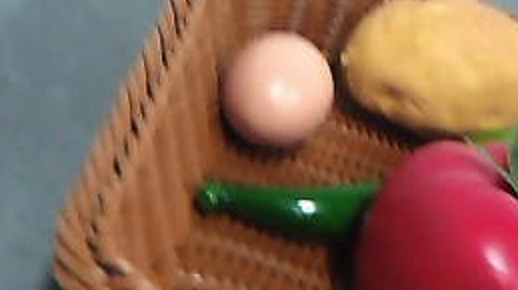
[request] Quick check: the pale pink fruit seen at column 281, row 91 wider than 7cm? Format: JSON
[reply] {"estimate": false}
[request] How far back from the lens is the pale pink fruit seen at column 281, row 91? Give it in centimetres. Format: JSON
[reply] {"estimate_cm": 34.0}
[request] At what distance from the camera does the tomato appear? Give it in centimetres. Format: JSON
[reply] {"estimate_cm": 25.3}
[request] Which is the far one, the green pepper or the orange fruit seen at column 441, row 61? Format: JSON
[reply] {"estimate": "orange fruit"}
